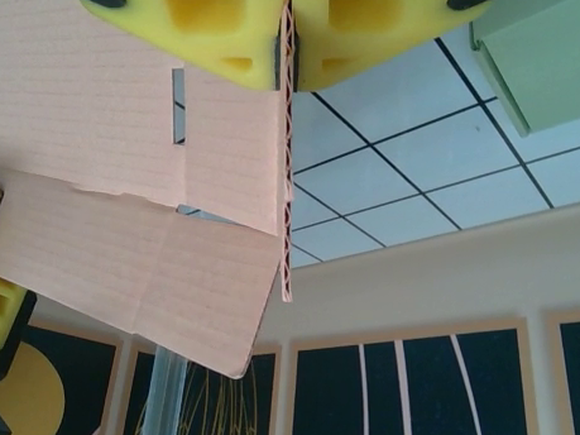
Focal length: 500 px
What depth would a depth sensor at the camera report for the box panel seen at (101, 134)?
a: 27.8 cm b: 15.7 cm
b
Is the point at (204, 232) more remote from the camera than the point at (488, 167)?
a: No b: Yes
a
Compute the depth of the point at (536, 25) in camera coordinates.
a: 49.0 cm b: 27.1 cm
b
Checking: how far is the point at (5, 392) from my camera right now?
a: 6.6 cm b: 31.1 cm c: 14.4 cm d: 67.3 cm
d
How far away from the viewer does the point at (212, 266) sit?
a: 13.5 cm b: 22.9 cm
a
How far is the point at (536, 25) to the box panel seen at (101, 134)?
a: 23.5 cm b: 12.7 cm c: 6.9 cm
a
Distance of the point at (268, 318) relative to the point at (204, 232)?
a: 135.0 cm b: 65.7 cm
b
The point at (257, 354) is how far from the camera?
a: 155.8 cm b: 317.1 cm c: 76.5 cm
c
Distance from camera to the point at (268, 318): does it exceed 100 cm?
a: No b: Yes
a
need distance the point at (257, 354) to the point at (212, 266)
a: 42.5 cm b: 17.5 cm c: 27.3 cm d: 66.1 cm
d
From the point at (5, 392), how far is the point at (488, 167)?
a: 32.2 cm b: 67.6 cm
b
